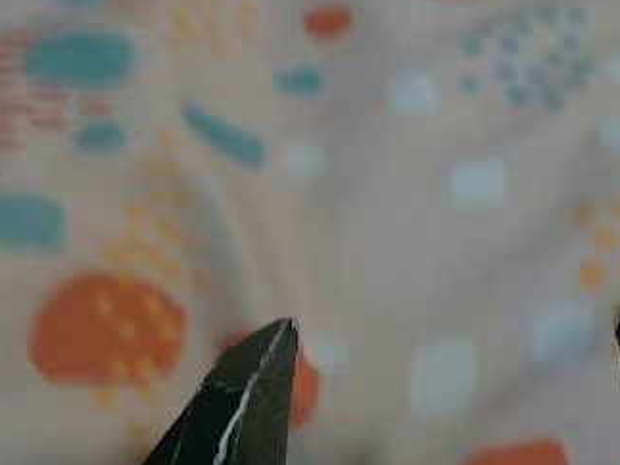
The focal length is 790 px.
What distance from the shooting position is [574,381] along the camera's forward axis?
0.668 ft

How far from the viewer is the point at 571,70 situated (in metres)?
0.255

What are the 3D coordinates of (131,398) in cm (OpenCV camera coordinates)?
(-4.2, 4.0, 19.6)

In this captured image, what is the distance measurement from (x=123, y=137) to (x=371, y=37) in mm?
98

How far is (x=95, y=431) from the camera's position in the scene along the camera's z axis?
192 millimetres

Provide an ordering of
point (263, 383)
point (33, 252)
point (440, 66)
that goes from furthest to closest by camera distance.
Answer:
1. point (440, 66)
2. point (33, 252)
3. point (263, 383)

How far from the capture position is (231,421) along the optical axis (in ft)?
0.291

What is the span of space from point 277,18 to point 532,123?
0.101 meters

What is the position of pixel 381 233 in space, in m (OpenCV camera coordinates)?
(0.020, 0.000, 0.220)

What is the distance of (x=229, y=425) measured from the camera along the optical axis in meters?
0.088

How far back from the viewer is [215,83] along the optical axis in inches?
9.69

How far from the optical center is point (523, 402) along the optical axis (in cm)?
20.2

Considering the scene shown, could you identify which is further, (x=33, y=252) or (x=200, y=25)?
(x=200, y=25)

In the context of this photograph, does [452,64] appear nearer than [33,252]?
No

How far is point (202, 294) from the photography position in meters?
0.206

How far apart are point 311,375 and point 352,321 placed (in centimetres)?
1.8

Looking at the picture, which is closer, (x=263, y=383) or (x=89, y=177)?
(x=263, y=383)

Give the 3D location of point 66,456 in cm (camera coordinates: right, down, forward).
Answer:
(-5.5, 5.1, 18.9)

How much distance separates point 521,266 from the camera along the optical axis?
213 millimetres

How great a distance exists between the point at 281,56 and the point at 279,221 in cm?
7.4

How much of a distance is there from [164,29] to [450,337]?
0.132 meters

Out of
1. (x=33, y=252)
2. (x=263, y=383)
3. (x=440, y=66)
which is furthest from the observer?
(x=440, y=66)
